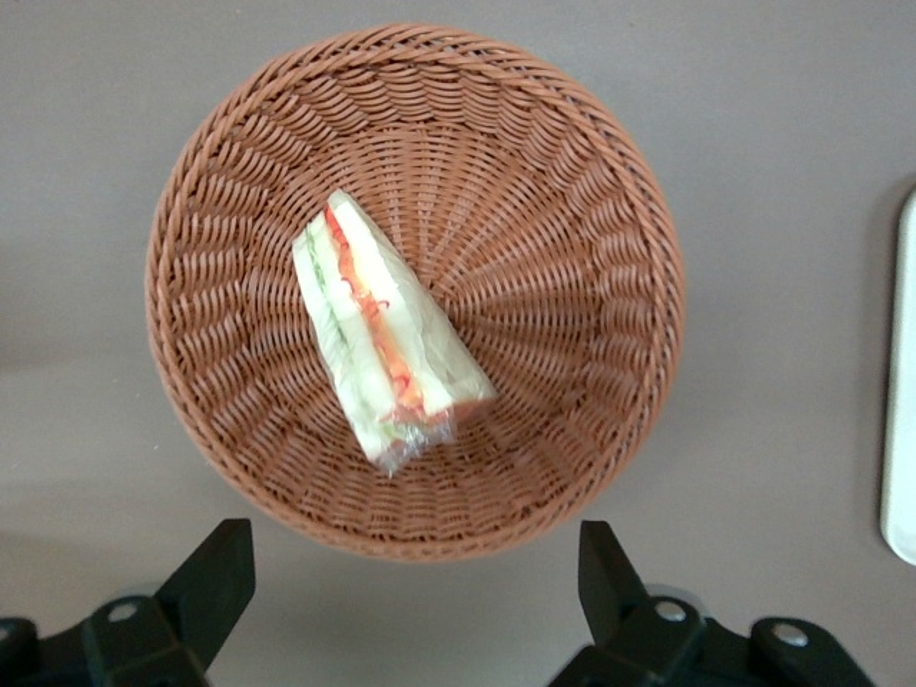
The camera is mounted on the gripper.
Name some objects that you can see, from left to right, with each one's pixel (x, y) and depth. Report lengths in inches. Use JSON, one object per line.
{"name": "wrapped sandwich", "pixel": [400, 372], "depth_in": 9.6}
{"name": "brown wicker basket", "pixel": [524, 206], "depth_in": 12.7}

